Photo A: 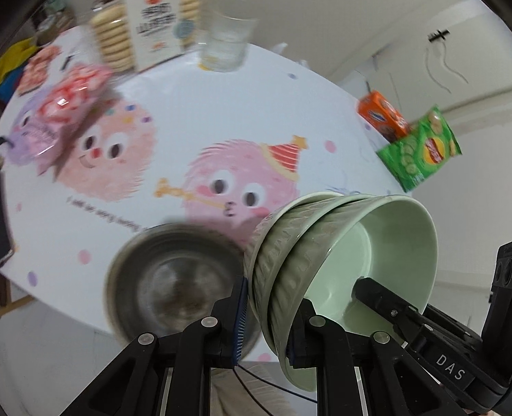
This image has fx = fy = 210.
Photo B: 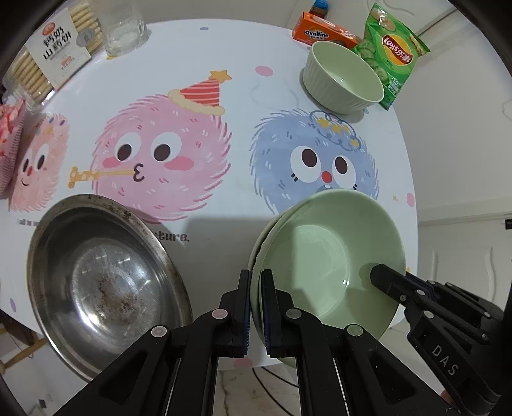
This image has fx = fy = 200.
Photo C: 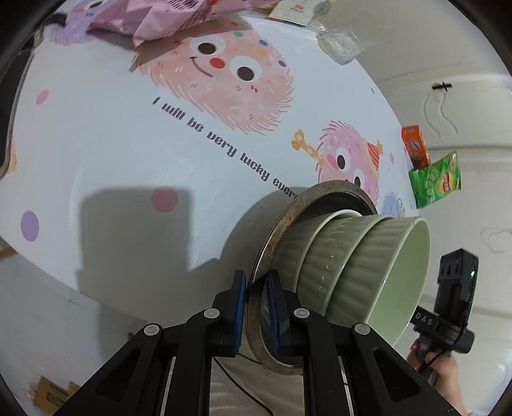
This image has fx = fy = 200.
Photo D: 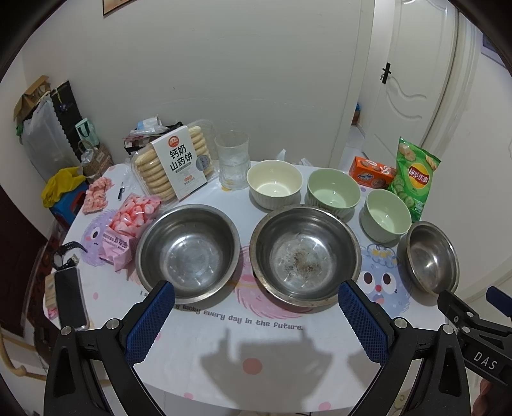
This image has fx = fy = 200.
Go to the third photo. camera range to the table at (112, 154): 11.0 centimeters
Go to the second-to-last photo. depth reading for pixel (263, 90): 17.0 centimeters
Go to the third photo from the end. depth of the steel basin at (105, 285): 15.3 centimeters
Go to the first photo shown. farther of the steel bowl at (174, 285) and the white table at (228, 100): the white table
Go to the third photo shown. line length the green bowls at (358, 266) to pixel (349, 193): 7.9 centimeters
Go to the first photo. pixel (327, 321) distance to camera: 7.2 centimeters
